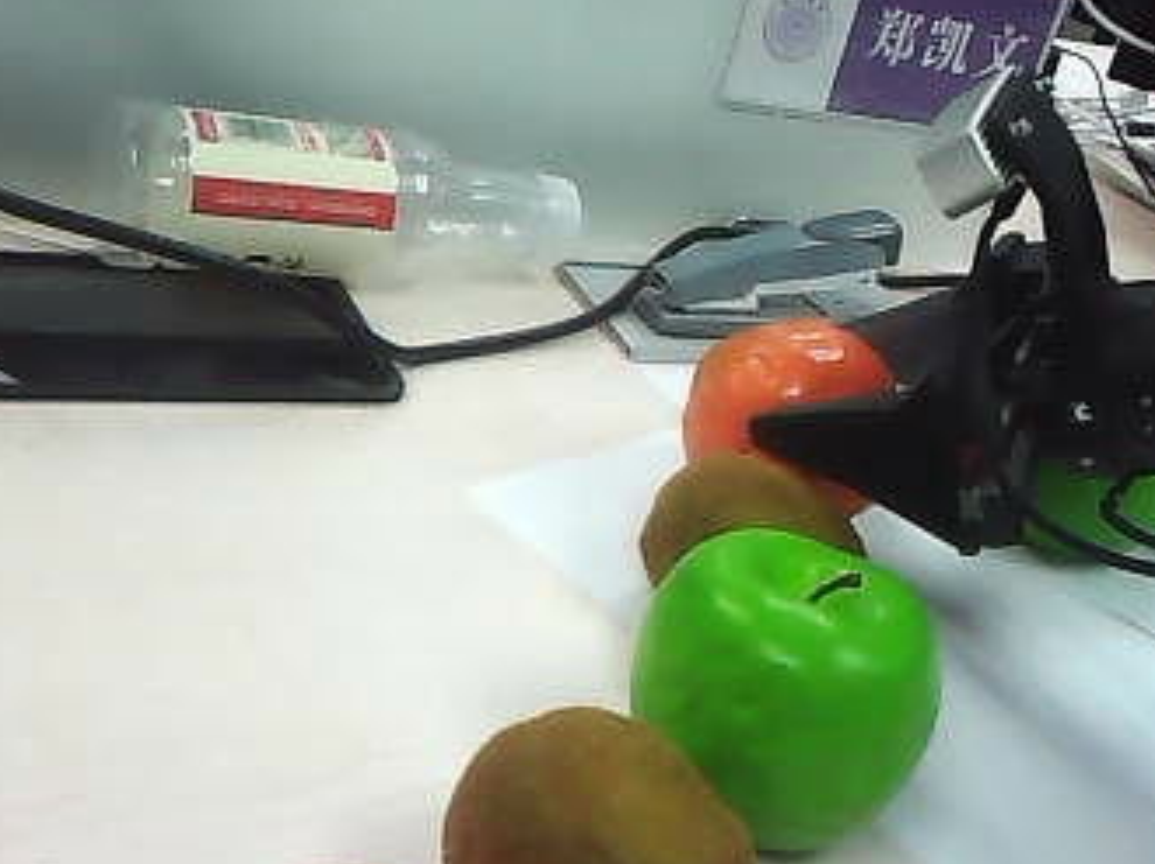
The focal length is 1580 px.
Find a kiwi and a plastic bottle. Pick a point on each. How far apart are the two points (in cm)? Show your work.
Kiwi: at (586, 834), depth ≈ 33.9 cm
Plastic bottle: at (330, 197), depth ≈ 62.9 cm
Gap across the image ≈ 19.2 cm
Depth gap = 62.9 − 33.9 = 29.0 cm
Distance = √(gap across the image² + depth gap²) = √(19.2² + 29.0²) = 34.8 cm
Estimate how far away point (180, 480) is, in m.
0.509
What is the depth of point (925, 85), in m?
0.796
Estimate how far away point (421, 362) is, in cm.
62.3
